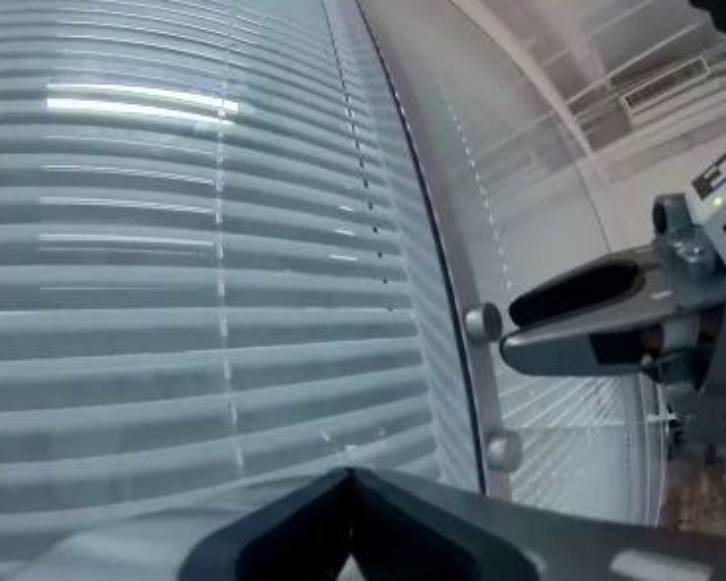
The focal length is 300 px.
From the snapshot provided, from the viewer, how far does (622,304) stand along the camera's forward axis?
0.385 feet

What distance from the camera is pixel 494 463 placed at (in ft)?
0.590

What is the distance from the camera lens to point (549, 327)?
0.145m

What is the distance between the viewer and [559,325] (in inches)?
5.50

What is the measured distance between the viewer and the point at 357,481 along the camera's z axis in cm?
8.7

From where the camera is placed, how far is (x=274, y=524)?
60 millimetres
